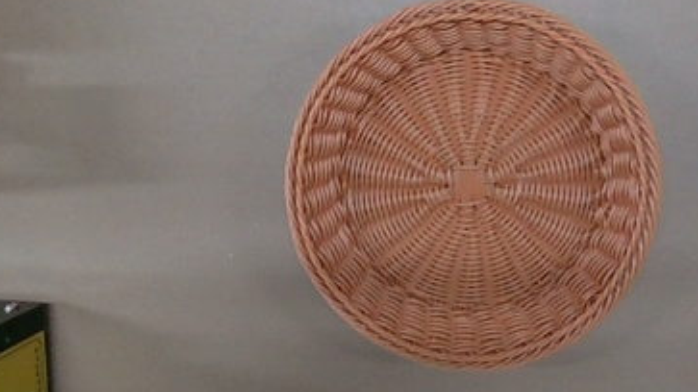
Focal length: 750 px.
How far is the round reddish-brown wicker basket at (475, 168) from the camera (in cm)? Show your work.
True size ≈ 29.1 cm
Edge pixels: (287, 183), (660, 183)
Size in the image = 660 - 287 = 373 px
Distance = focal length × true size / size in the image = 750 × 29.1 / 373 = 58.5 cm
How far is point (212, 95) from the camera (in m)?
0.64
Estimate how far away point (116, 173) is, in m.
0.66
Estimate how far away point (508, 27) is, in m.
0.57
